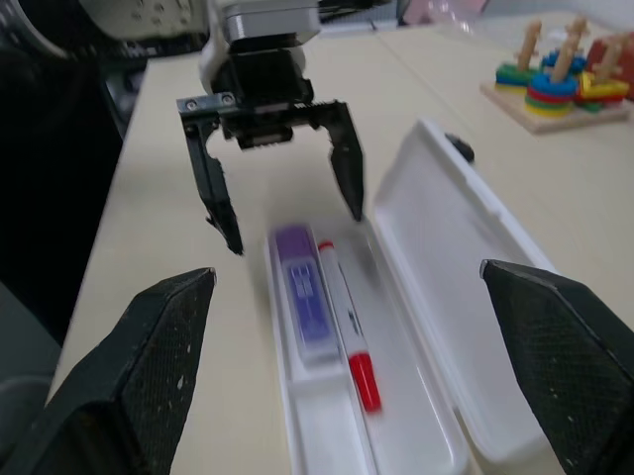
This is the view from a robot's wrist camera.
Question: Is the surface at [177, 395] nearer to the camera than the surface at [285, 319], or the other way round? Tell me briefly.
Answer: Looks like the surface at [177, 395].

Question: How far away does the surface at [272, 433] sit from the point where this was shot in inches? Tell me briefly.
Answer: Looks like 8.5 inches.

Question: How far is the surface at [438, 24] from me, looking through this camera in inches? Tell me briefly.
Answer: Estimated at 27.9 inches.

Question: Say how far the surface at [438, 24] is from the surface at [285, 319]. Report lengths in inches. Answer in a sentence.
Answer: I'd say 26.6 inches.

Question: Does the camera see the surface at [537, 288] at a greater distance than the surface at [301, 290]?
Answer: Nope.

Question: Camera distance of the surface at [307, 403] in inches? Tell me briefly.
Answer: Maybe 9.0 inches.

